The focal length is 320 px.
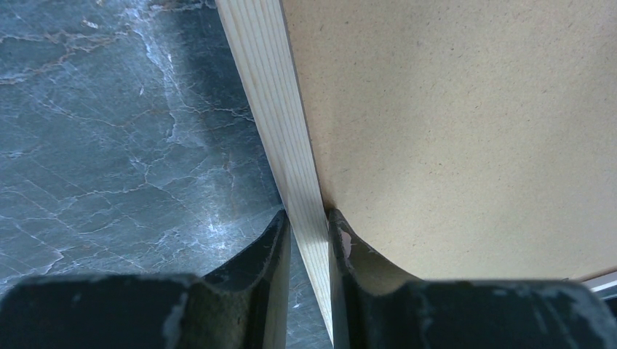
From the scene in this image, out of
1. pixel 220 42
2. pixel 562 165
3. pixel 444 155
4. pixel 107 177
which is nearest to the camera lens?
pixel 220 42

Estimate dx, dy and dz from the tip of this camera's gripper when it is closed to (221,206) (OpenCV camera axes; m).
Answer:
(-0.040, -0.004, -0.006)

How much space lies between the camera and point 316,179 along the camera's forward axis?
132 millimetres

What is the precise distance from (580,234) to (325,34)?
251 mm

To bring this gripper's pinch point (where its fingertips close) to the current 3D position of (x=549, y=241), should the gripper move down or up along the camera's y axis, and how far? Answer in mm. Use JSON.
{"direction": "down", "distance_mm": 30}

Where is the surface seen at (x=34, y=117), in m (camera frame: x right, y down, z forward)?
(-0.088, -0.018, 0.099)

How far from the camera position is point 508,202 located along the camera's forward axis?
0.585ft

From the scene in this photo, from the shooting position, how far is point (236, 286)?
6.5 cm

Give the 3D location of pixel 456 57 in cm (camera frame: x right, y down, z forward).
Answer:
(5.1, -4.2, 11.1)

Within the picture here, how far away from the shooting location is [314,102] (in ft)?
0.366

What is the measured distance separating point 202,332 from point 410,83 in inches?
4.20

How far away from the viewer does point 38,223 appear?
0.412 feet

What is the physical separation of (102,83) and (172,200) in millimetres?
54

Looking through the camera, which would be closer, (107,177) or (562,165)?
(107,177)

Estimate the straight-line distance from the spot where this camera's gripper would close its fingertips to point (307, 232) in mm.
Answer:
10

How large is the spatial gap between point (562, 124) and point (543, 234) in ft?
0.343

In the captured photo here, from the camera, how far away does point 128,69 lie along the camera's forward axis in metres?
0.096

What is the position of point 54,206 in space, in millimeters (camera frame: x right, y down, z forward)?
(-101, 12, 122)

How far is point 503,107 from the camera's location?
5.15 inches

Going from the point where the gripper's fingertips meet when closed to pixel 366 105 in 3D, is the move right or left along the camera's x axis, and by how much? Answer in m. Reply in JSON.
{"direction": "right", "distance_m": 0.022}

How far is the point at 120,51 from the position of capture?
9.3 centimetres

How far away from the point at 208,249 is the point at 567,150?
19.0cm

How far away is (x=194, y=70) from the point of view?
0.331 feet

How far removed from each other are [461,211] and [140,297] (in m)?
0.175

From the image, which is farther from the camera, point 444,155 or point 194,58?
point 444,155

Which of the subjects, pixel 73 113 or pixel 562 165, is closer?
pixel 73 113

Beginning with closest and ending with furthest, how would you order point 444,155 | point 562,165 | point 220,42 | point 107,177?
point 220,42, point 107,177, point 444,155, point 562,165
